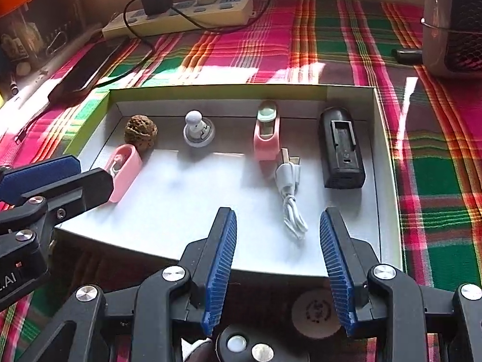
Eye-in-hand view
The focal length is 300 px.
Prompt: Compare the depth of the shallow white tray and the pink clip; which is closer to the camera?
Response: The shallow white tray

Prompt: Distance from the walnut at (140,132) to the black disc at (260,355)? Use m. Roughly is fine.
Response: 0.18 m

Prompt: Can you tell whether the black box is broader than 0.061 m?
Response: No

